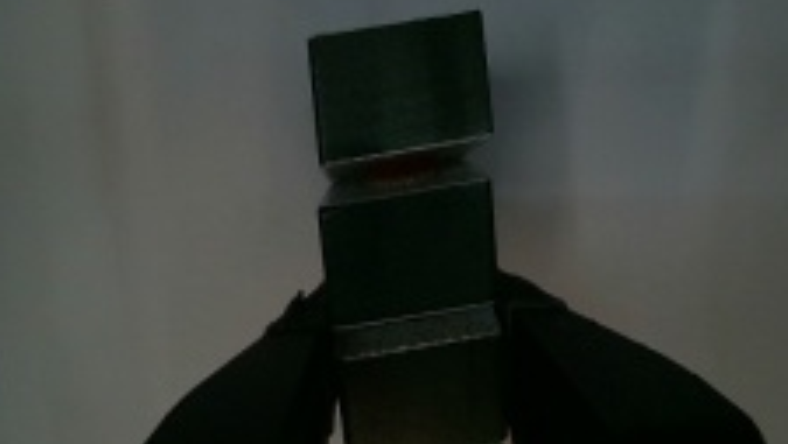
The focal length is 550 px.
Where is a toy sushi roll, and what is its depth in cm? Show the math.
Pixel: (408, 103)
Endpoints: (314, 101), (484, 77)
Span in pixels = √((484 - 314)² + (101 - 77)²) = 172 px
Real span ≈ 3.3 cm
Distance from the camera = focal length × real span / span in pixels = 550 × 3.3 / 172 = 10.6 cm
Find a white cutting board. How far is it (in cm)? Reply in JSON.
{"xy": [145, 40], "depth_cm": 17.6}
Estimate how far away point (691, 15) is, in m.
0.148
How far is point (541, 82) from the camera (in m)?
0.158
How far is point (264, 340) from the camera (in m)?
0.110
